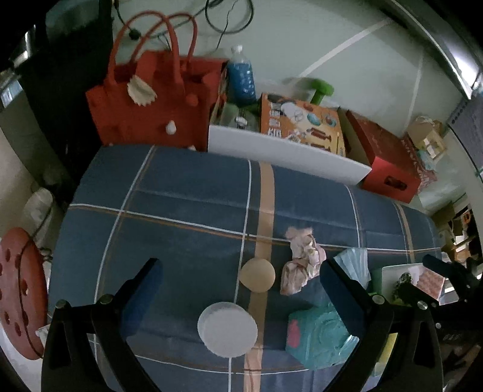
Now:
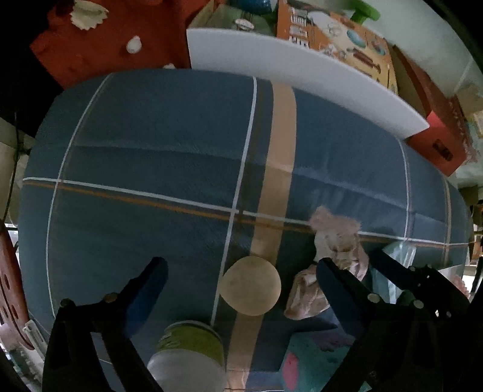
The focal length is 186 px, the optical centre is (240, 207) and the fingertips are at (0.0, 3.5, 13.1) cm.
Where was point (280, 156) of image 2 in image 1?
[266, 205]
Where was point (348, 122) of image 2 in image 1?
[307, 182]
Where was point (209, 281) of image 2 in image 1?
[232, 273]
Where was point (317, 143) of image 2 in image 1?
[287, 197]
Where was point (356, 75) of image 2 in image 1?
[312, 151]
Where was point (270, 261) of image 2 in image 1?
[267, 260]
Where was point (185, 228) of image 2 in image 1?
[217, 243]
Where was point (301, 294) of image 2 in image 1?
[287, 276]
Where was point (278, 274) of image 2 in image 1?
[272, 265]
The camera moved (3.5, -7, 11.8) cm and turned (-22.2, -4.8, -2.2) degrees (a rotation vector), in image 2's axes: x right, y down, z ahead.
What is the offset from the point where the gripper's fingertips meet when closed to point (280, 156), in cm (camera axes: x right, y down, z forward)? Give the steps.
Match in image 1: (266, 205)
Lens distortion: too large to triangulate
Depth by eye: about 16.5 cm
Right of the camera: about 3.6 cm
Down from the camera: about -4.8 cm
Offset = (right, down, depth) - fingertips = (3.6, -4.8, 16.5) - (0.0, 3.5, 13.1) = (3.6, -8.3, 3.4) cm
Between the fingers? no
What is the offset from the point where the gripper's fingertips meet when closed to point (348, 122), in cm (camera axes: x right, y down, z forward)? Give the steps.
Match in image 1: (307, 182)
Lens distortion: too large to triangulate
Depth by eye: about 18.3 cm
Right of the camera: about 13.2 cm
Down from the camera: about -10.4 cm
Offset = (right, down, depth) - fingertips = (13.2, -10.4, 18.3) - (0.0, 3.5, 13.1) = (13.2, -13.9, 5.2) cm
Between the fingers? no
